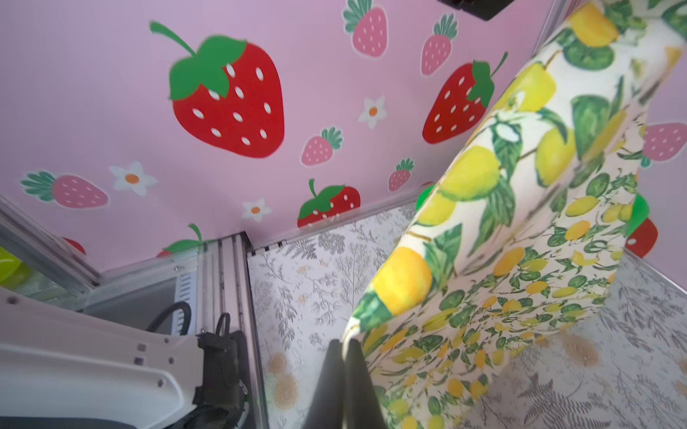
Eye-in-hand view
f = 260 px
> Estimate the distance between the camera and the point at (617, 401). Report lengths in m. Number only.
0.356
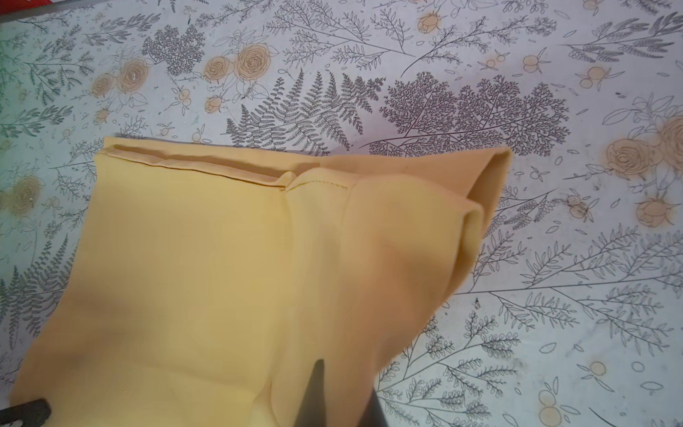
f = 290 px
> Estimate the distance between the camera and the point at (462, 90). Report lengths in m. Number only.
0.248
